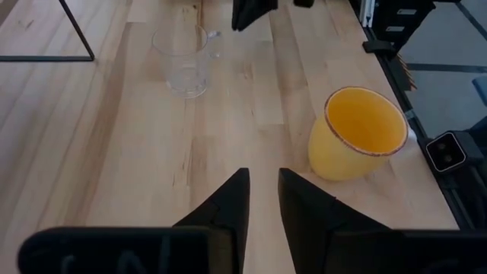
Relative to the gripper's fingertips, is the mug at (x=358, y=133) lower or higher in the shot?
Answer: Higher.
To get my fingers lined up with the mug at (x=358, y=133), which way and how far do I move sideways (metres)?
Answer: Right: 0.132 metres.
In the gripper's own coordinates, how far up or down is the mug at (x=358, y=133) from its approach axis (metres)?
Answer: Down: 0.043 metres.
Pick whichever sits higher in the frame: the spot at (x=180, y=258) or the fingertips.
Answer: The fingertips.
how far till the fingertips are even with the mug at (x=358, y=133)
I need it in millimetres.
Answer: 199 millimetres.
